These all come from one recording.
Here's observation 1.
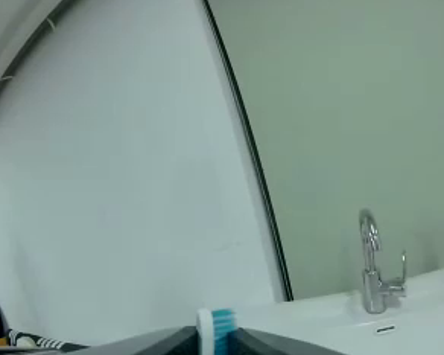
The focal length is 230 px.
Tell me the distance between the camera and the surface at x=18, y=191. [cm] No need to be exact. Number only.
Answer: 126
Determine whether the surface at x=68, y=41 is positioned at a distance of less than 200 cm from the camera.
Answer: Yes.
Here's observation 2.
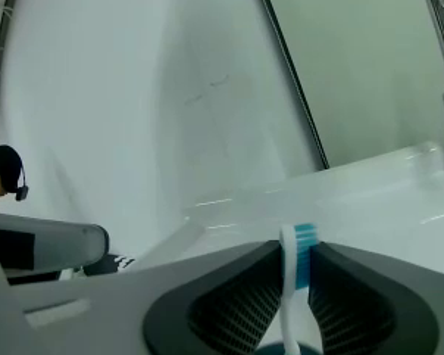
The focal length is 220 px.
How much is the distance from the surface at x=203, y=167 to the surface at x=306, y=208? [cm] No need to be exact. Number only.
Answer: 23
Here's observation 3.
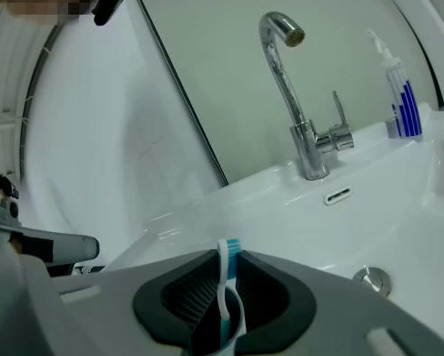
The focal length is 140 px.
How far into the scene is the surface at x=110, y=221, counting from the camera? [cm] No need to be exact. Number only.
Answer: 44
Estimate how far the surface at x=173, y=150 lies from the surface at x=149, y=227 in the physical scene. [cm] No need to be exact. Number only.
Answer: 25
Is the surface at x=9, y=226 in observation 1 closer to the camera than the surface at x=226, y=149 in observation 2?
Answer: No.
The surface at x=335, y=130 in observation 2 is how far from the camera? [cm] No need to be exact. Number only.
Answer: 42
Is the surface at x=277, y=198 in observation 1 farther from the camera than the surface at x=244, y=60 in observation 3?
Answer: Yes.
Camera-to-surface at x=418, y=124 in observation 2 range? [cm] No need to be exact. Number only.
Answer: 32
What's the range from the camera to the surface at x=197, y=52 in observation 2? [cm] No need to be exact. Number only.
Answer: 38
